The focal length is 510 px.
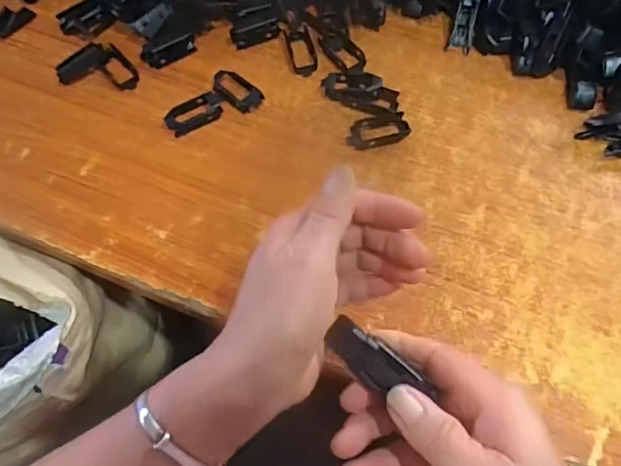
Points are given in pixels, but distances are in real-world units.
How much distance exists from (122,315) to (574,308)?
0.38 m

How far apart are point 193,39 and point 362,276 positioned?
29.2 centimetres

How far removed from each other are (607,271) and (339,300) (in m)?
0.20

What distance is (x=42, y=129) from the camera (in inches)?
17.36

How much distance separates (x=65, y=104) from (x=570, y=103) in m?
0.44

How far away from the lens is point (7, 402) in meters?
0.32

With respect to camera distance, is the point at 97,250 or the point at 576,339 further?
the point at 97,250

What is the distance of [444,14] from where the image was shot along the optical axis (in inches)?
18.87

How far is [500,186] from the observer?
40.1 cm

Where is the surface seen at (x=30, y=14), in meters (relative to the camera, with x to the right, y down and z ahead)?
(-0.272, -0.212, 0.496)

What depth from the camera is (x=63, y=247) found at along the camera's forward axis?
1.277ft

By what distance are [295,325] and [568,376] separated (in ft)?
0.67

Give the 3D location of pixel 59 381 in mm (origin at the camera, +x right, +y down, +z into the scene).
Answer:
(-177, 105, 360)

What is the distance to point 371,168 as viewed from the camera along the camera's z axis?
1.347ft

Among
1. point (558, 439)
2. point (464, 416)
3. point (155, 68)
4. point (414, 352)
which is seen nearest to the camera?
point (464, 416)

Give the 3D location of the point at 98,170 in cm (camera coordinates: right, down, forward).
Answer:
(-17.5, -5.2, 42.2)

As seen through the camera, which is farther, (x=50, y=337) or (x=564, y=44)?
(x=564, y=44)

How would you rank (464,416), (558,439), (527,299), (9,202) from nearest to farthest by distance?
1. (464,416)
2. (558,439)
3. (527,299)
4. (9,202)

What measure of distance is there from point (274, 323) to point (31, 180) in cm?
28.3

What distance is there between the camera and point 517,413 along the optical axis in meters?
0.24

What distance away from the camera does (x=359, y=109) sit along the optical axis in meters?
0.43

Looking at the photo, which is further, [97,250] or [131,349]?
[131,349]

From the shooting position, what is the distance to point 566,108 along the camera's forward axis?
43.1 cm
